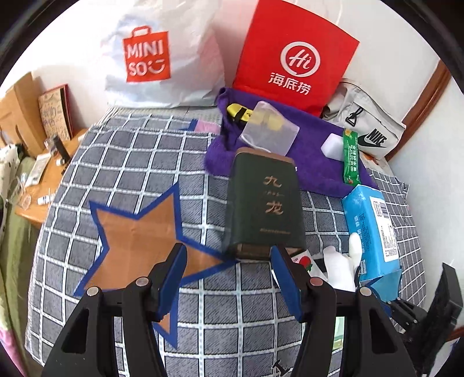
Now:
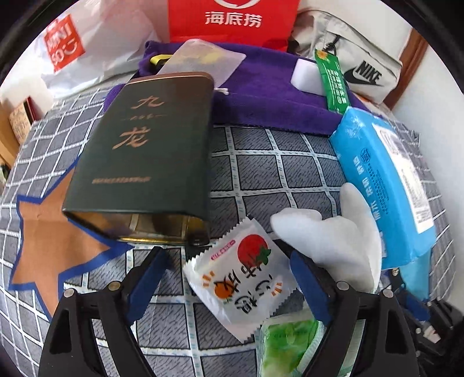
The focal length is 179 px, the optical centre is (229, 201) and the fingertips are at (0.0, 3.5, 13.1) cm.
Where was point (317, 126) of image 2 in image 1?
[336, 193]
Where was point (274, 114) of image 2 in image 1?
[315, 186]
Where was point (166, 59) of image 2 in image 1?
[242, 114]
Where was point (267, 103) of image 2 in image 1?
[313, 179]
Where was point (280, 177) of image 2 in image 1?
[314, 225]
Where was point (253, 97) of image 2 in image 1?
[306, 173]
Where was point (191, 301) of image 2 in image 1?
[274, 291]
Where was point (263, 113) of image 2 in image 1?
[310, 185]
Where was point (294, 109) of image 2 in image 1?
[326, 184]
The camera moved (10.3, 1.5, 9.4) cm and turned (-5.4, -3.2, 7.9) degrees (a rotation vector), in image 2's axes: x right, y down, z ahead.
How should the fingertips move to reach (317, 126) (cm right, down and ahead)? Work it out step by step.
Match in image 1: (336, 193)
Lens distortion: too large to triangulate
Depth ≈ 16.5 cm
Right of the camera ≈ 9.6 cm
Down from the camera ≈ -8.2 cm
From the fingertips = (right, down, depth) − fingertips = (9.6, -8.2, 16.5) − (0.0, 3.5, 13.1) = (9.6, -11.7, 3.4) cm
Would closing now pinch that exact spot? no
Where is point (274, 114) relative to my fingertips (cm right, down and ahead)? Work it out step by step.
Match in image 1: (315, 186)
Lens distortion: too large to triangulate
Depth ≈ 15.6 cm
Right of the camera ≈ 4.4 cm
Down from the camera ≈ -8.5 cm
From the fingertips = (right, down, depth) − fingertips = (4.4, -8.5, 15.6) − (0.0, 3.5, 13.1) = (4.4, -12.0, 2.5) cm
Would closing now pinch that exact spot? no
